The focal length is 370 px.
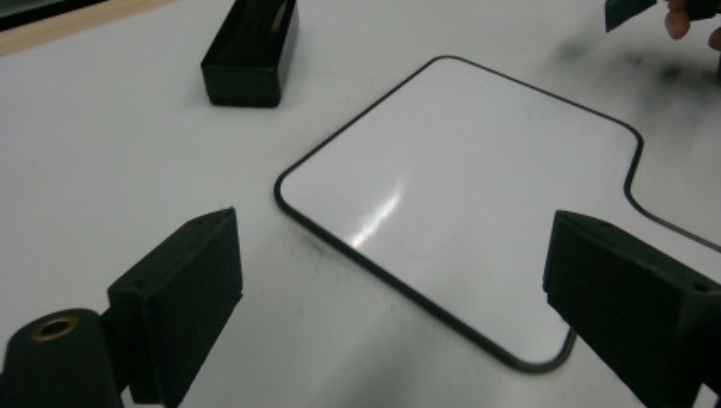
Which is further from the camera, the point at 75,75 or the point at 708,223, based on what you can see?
the point at 75,75

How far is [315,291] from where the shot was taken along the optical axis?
0.554 feet

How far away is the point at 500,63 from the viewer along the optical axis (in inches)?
12.24

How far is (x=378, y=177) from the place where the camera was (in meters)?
0.213

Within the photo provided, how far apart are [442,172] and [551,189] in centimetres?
6.3

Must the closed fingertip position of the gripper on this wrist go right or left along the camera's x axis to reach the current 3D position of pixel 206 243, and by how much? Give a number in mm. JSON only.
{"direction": "left", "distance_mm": 43}

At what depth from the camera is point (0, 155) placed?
213 mm

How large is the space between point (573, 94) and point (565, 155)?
85mm

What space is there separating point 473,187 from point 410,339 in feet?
0.315

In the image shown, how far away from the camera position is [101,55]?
288mm

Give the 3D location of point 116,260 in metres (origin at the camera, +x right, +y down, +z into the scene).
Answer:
(-0.116, 0.027, 0.174)

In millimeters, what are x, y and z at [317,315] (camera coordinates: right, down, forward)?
(-19, 49, 162)

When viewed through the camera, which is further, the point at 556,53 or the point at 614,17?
the point at 556,53

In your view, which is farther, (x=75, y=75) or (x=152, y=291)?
(x=75, y=75)

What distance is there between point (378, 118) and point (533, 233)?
4.76 inches

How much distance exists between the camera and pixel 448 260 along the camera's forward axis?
17.9 cm

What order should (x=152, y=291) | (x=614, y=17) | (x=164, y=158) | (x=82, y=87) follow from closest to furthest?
(x=152, y=291) → (x=164, y=158) → (x=82, y=87) → (x=614, y=17)

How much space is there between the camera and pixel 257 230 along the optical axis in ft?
0.620

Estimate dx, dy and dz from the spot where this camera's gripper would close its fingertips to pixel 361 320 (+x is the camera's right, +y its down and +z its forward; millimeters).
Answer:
(-9, 43, 48)

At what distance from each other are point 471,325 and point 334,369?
0.061m

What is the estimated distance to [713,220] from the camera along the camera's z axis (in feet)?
0.687

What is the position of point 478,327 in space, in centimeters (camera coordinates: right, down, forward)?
(5.1, 5.3, 15.8)

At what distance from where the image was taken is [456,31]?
1.131 ft

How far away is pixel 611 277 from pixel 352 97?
22.1 cm

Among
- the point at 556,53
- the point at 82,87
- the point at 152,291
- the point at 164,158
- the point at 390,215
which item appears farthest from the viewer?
the point at 556,53

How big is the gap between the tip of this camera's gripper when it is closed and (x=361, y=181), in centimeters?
9.9

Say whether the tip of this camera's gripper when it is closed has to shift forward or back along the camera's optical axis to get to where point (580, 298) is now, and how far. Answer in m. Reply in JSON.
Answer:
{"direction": "back", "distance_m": 0.031}
